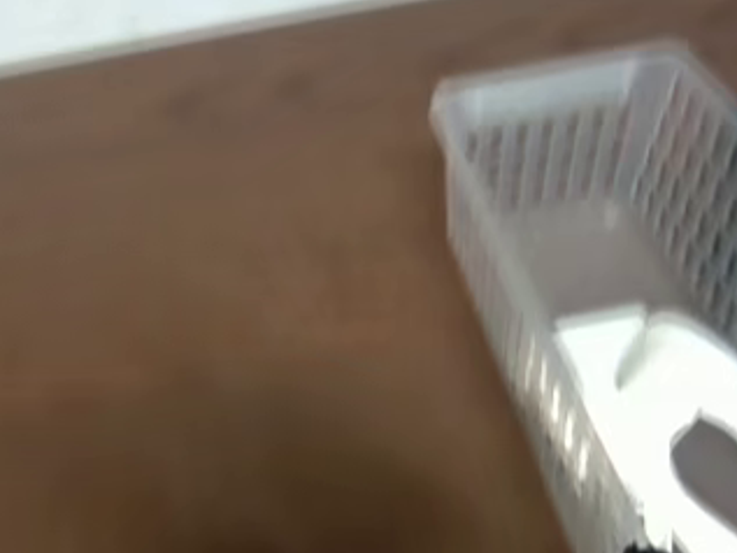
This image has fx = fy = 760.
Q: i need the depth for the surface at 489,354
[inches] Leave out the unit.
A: 15.4
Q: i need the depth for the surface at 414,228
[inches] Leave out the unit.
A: 17.8
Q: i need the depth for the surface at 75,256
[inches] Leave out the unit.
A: 17.6
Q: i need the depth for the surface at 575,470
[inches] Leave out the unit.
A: 11.8
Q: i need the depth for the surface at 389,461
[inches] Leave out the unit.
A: 13.8
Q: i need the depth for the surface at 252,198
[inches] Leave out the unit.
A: 18.7
